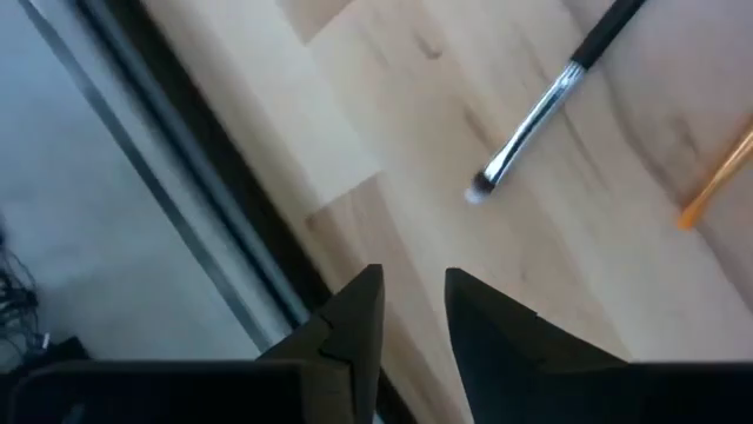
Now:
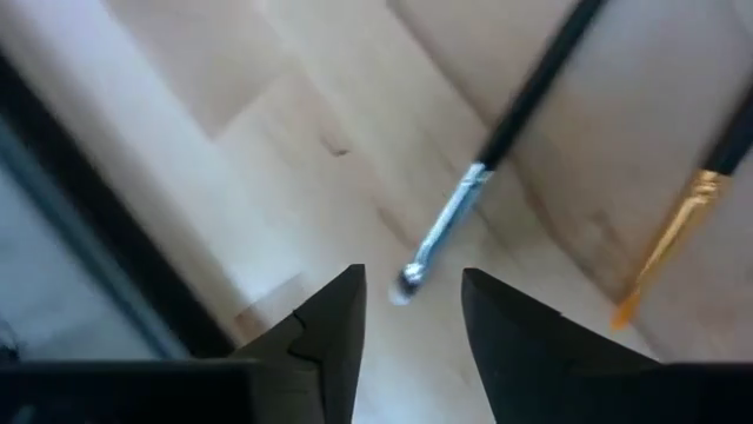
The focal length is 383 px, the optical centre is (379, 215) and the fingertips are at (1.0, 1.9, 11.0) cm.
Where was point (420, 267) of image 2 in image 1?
[500, 168]
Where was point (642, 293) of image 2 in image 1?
[709, 199]
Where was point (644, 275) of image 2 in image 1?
[715, 181]
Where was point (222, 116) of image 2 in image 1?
[320, 18]
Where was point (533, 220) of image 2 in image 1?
[614, 127]
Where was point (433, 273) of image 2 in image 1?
[511, 177]
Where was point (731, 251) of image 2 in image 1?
out of view
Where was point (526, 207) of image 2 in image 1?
[609, 114]
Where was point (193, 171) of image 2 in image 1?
[282, 74]
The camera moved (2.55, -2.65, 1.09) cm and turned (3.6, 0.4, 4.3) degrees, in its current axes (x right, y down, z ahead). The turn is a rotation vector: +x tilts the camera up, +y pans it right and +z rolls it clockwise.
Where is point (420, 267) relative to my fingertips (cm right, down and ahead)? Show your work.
In image 1: (500, 168)
Lens distortion: small
With the camera's turn undone = (500, 168) rotated by (-3.6, -0.4, -4.3) degrees = (493, 184)
Shift in y = 184 − 267 = -83 px
Pixels from centre = 184 − 215 = -31 px
Depth = (focal length × move down − pixels from centre × move ahead) ÷ shift = (383 × (-2.65) − (-31) × 1.09) ÷ (-83) = (-1014.95 − (-33.79)) ÷ (-83) = -981.16 ÷ (-83) = 11.8 cm
Right of the camera = (x − centre x) × depth ÷ focal length = (420 − 379) × 11.8 ÷ 383 = 1.3 cm
Down from the camera = (y − centre y) × depth ÷ focal length = (267 − 215) × 11.8 ÷ 383 = 1.6 cm
From the fingertips = (right, down, depth) − fingertips = (1.3, 1.6, 11.8) − (1.0, 1.9, 11.0) = (0.3, -0.3, 0.8) cm
Would the fingertips close on that exact spot? maybe
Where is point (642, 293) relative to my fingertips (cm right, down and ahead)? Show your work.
In image 1: (709, 199)
Lens distortion: small
With the camera's turn undone = (709, 199) rotated by (-3.6, -0.4, -4.3) degrees = (702, 199)
Shift in y = 199 − 293 = -94 px
Pixels from centre = 199 − 215 = -16 px
Depth = (focal length × move down − pixels from centre × move ahead) ÷ shift = (383 × (-2.65) − (-16) × 1.09) ÷ (-94) = (-1014.95 − (-17.44)) ÷ (-94) = -997.51 ÷ (-94) = 10.6 cm
Right of the camera = (x − centre x) × depth ÷ focal length = (642 − 379) × 10.6 ÷ 383 = 7.3 cm
Down from the camera = (y − centre y) × depth ÷ focal length = (293 − 215) × 10.6 ÷ 383 = 2.2 cm
From the fingertips = (right, down, depth) − fingertips = (7.3, 2.2, 10.6) − (1.0, 1.9, 11.0) = (6.3, 0.3, -0.4) cm
Would the fingertips close on that exact spot? no
